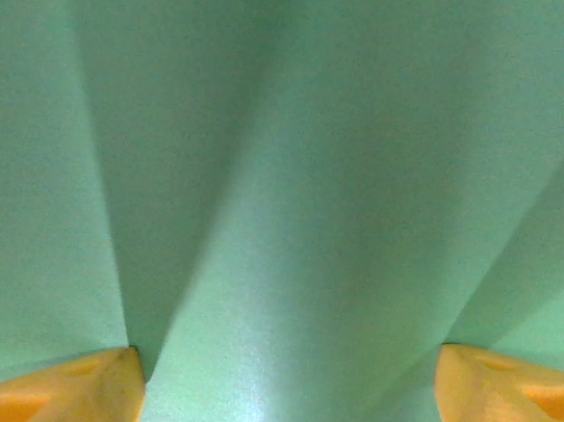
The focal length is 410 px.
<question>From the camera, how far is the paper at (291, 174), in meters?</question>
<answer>Approximately 0.075 meters</answer>
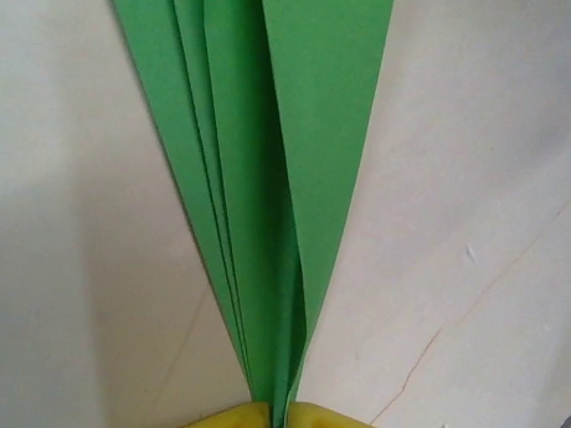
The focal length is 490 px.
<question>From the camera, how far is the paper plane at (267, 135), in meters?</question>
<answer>Approximately 0.074 meters</answer>
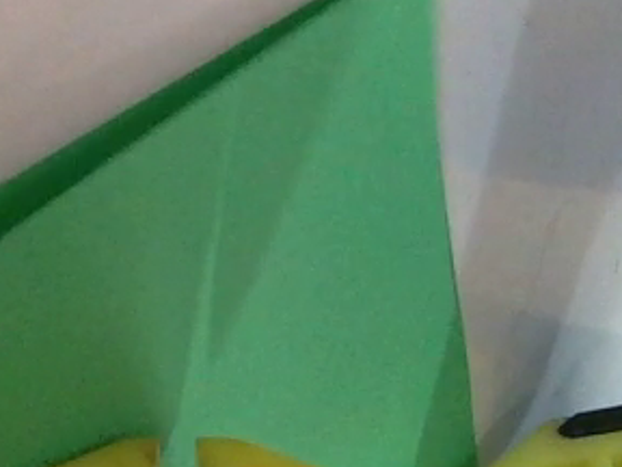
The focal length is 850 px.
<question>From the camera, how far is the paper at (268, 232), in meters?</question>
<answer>Approximately 0.103 meters</answer>
